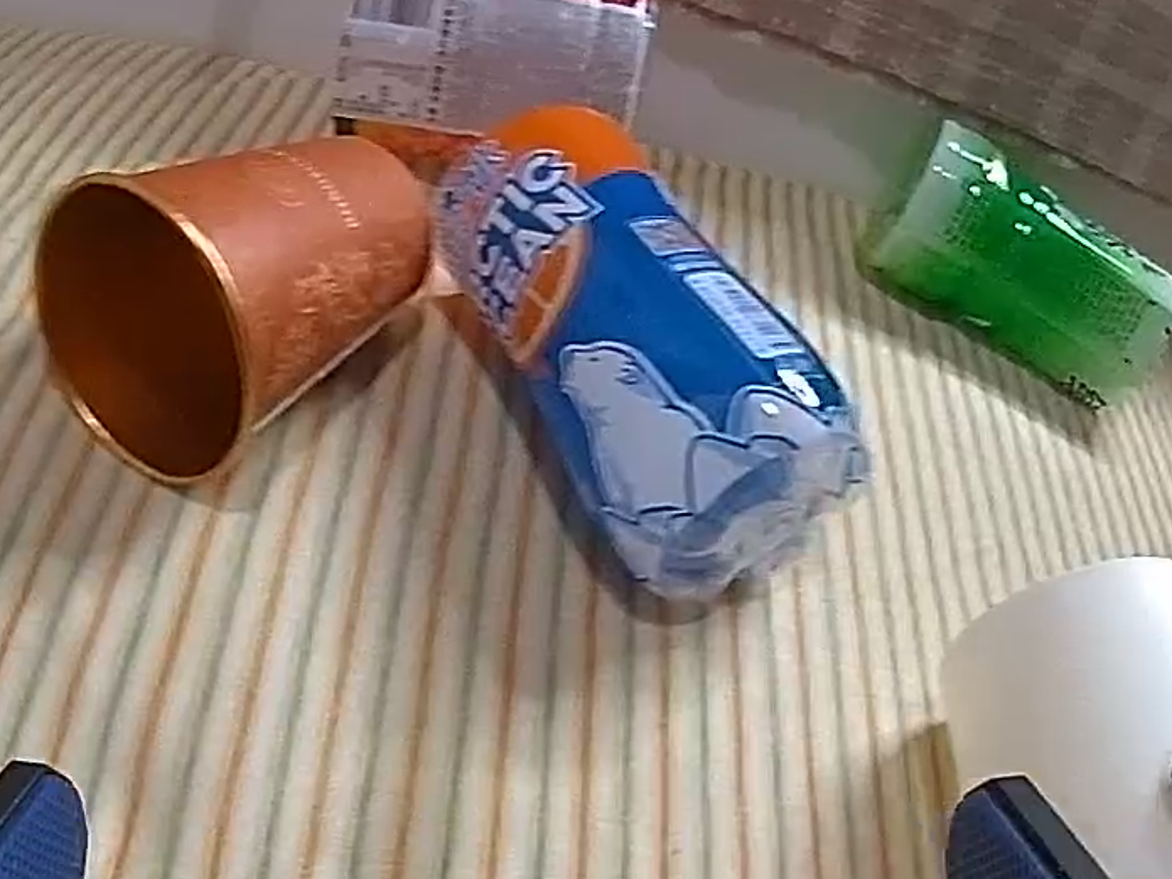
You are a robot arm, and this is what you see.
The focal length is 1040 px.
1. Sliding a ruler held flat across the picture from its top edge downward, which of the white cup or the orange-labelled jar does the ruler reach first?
the orange-labelled jar
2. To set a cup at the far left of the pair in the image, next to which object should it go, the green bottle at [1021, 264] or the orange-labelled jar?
the orange-labelled jar
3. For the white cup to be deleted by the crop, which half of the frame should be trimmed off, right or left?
right
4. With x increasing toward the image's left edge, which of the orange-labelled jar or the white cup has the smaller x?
the white cup
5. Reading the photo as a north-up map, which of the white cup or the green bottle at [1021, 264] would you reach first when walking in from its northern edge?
the green bottle
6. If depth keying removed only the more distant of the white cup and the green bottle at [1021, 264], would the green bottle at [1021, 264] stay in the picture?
no
